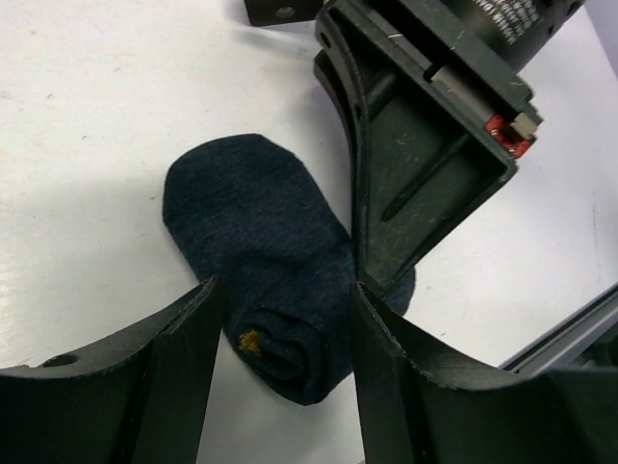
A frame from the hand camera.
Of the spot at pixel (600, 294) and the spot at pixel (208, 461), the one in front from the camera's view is the spot at pixel (208, 461).
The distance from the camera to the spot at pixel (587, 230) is 370 millimetres.
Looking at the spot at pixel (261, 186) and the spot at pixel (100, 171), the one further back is the spot at pixel (261, 186).
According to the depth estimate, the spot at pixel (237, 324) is 164 millimetres from the camera.
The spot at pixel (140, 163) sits 170 millimetres from the camera.
